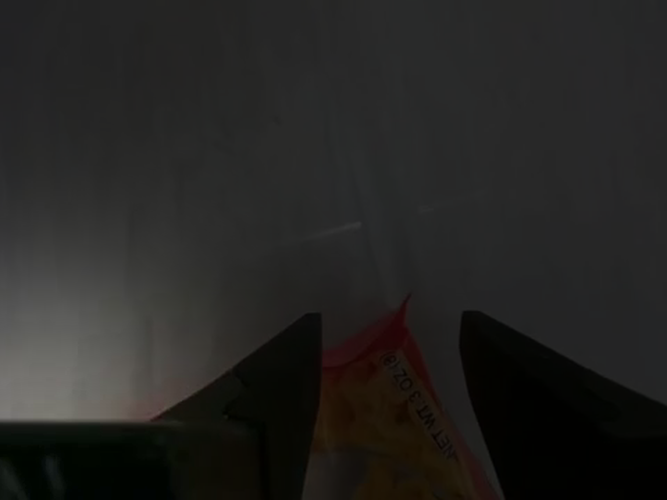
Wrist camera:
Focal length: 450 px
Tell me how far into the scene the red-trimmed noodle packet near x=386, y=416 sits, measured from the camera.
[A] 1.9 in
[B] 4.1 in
B

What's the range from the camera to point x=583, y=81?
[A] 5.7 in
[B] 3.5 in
A

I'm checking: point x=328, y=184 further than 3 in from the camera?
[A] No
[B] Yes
B

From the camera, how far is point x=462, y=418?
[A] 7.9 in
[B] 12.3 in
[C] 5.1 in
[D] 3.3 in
C

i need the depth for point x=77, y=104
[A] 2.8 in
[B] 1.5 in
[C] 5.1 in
C

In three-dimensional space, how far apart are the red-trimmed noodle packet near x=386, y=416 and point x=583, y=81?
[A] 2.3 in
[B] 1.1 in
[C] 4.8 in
C

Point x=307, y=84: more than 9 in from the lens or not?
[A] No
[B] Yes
A

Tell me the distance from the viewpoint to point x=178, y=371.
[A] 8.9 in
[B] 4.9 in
B

